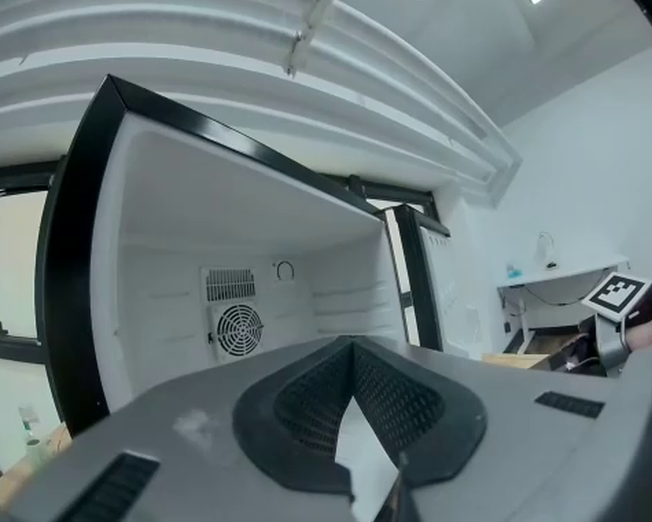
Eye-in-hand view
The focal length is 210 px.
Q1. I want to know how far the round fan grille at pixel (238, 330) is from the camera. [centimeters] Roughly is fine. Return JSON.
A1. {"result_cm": 32}

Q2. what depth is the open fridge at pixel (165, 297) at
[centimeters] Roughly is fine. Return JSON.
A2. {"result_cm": 25}

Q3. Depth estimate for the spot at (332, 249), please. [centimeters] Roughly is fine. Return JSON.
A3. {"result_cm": 43}

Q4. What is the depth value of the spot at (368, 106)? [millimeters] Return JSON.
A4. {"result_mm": 954}

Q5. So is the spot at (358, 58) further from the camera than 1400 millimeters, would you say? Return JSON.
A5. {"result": false}

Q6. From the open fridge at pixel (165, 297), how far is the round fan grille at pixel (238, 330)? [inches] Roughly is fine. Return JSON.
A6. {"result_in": 5}

